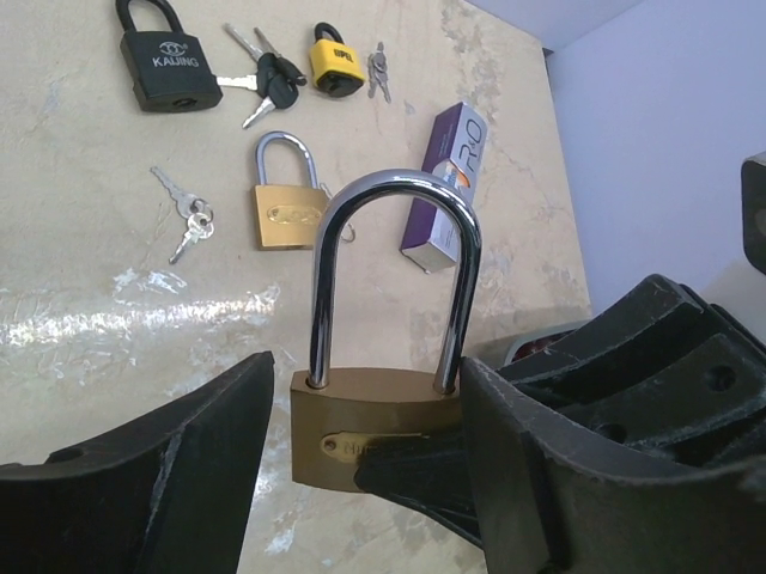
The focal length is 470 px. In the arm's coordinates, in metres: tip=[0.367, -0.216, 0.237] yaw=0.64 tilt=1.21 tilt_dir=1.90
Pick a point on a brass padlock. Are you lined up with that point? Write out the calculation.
Brass padlock: pixel (347, 411)
Going straight down, the gripper lands at: (344, 370)
Offset right in the image ≈ -0.002 m
Offset up in the image ≈ -0.014 m
Image right, in the arm's axes = (cos(yaw), sin(yaw)) = (cos(0.64), sin(0.64)) = (0.802, 0.597)
Image up, in the arm's axes = (-sin(yaw), cos(yaw)) = (-0.597, 0.802)
Move = offset right · image right + offset up · image up = -0.002 · (0.802, 0.597) + (-0.014) · (-0.597, 0.802) = (0.007, -0.012) m
Target = tip + move = (0.367, -0.216) + (0.007, -0.012) = (0.374, -0.228) m
Distance to move = √(0.007² + (-0.012)²) = 0.014 m
Lined up (within 0.02 m)? 0.014 < 0.02, so yes
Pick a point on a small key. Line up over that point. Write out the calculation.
Small key: pixel (200, 226)
Going straight down, the gripper lands at: (344, 370)
Offset right in the image ≈ 0.008 m (measured parallel to the ground, though from here the point appears left of the landing spot)
Offset up in the image ≈ 0.118 m
Image right, in the arm's axes = (cos(yaw), sin(yaw)) = (cos(0.64), sin(0.64)) = (0.802, 0.597)
Image up, in the arm's axes = (-sin(yaw), cos(yaw)) = (-0.597, 0.802)
Move = offset right · image right + offset up · image up = 0.008 · (0.802, 0.597) + 0.118 · (-0.597, 0.802) = (-0.064, 0.099) m
Target = tip + move = (0.367, -0.216) + (-0.064, 0.099) = (0.303, -0.117) m
Distance to move = √((-0.064)² + 0.099²) = 0.118 m
Lined up before moving (within 0.02 m)? 0.118 ≥ 0.02, so no
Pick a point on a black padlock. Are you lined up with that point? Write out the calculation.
Black padlock: pixel (174, 80)
Going straight down, the gripper lands at: (344, 370)
Offset right in the image ≈ -0.029 m
Offset up in the image ≈ 0.207 m
Image right, in the arm's axes = (cos(yaw), sin(yaw)) = (cos(0.64), sin(0.64)) = (0.802, 0.597)
Image up, in the arm's axes = (-sin(yaw), cos(yaw)) = (-0.597, 0.802)
Move = offset right · image right + offset up · image up = -0.029 · (0.802, 0.597) + 0.207 · (-0.597, 0.802) = (-0.147, 0.149) m
Target = tip + move = (0.367, -0.216) + (-0.147, 0.149) = (0.220, -0.067) m
Distance to move = √((-0.147)² + 0.149²) = 0.209 m
Lined up (within 0.02 m)? 0.209 ≥ 0.02, so no
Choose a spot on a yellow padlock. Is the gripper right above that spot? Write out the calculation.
Yellow padlock: pixel (339, 77)
Going straight down, the gripper lands at: (344, 370)
Offset right in the image ≈ 0.107 m
Offset up in the image ≈ 0.282 m
Image right, in the arm's axes = (cos(yaw), sin(yaw)) = (cos(0.64), sin(0.64)) = (0.802, 0.597)
Image up, in the arm's axes = (-sin(yaw), cos(yaw)) = (-0.597, 0.802)
Move = offset right · image right + offset up · image up = 0.107 · (0.802, 0.597) + 0.282 · (-0.597, 0.802) = (-0.083, 0.290) m
Target = tip + move = (0.367, -0.216) + (-0.083, 0.290) = (0.284, 0.074) m
Distance to move = √((-0.083)² + 0.290²) = 0.302 m
Lined up (within 0.02 m)? 0.302 ≥ 0.02, so no
